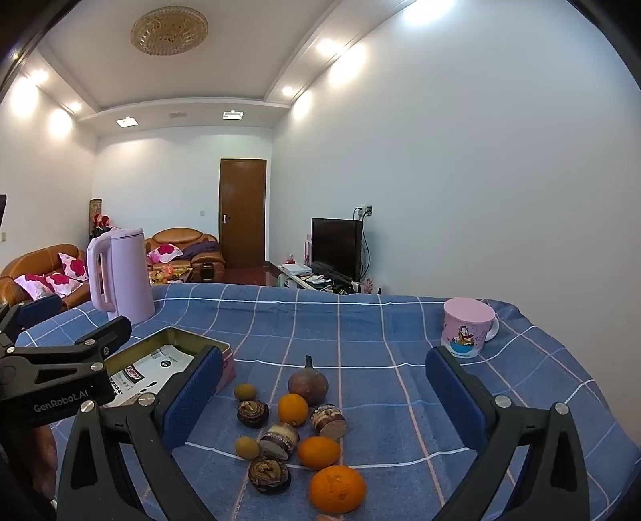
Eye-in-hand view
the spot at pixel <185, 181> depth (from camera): 11.8 feet.
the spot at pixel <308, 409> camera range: 0.8 feet.
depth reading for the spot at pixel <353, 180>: 6.4 feet.
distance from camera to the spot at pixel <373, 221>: 5.7 feet.
